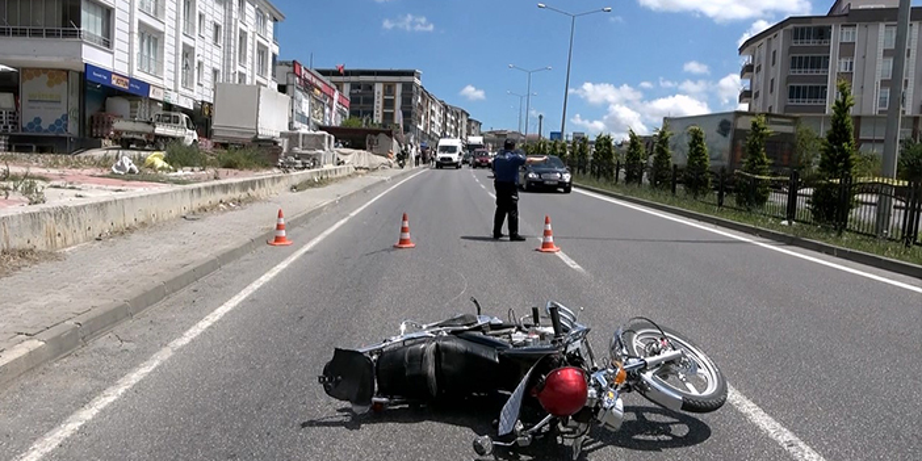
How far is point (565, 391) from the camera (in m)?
3.926
